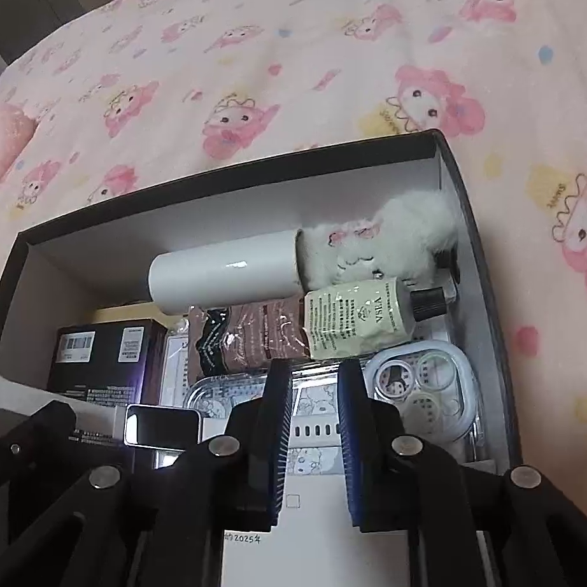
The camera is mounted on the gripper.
| the phone case at pixel column 421, row 381 distance from viewpoint | 169mm |
| the cream tube at pixel column 357, row 320 length estimate | 67mm |
| nearer the camera, the black open box at pixel column 469, row 247 or the brown pouch at pixel column 249, row 336 | the black open box |
| shallower of the white roll at pixel column 223, row 272 and the cream tube at pixel column 357, row 320 | the cream tube |
| closest between the fluffy toy at pixel column 402, row 234 and the black carton at pixel column 102, row 349 | the fluffy toy |
| the white roll at pixel column 223, row 272 real width | 38mm |
